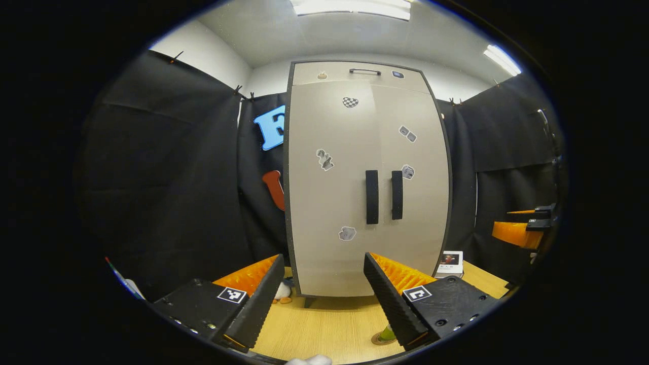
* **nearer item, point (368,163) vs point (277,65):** point (368,163)
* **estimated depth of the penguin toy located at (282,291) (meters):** 0.599
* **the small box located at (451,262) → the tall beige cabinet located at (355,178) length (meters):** 0.676
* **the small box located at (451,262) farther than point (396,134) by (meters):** 0.116
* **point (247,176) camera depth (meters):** 1.014
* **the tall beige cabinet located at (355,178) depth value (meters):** 0.405
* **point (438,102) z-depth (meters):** 0.900
